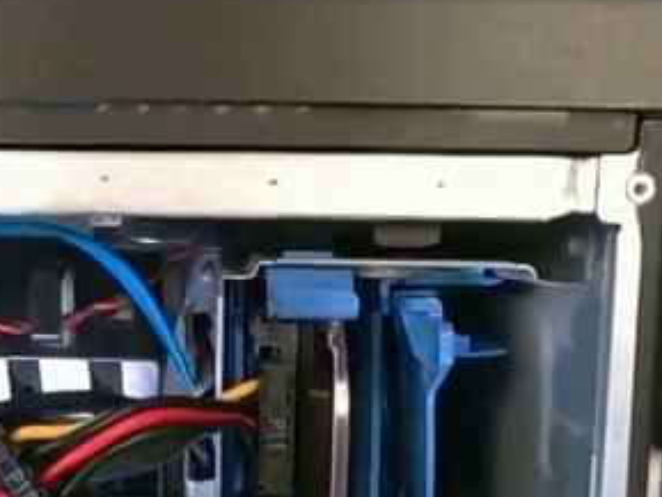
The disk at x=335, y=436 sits 6.9 inches from the camera.
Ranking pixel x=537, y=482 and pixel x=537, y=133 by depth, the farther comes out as pixel x=537, y=482.
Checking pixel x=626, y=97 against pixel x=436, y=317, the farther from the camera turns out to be pixel x=436, y=317.
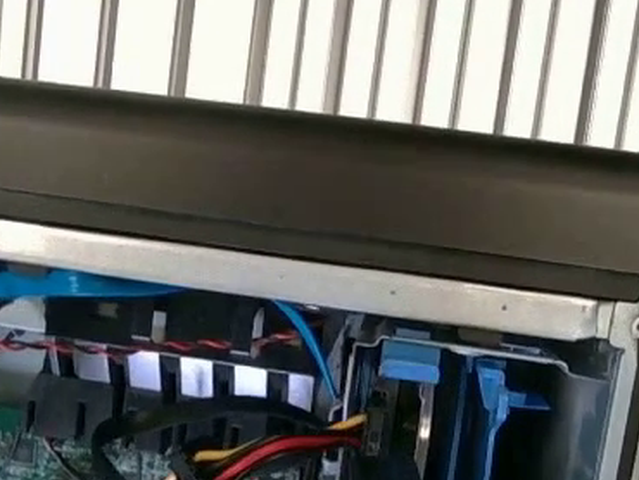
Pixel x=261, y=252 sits 6.9 inches from the camera.
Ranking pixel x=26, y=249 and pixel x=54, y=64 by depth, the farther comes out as pixel x=54, y=64.
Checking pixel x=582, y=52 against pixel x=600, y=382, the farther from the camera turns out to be pixel x=582, y=52.
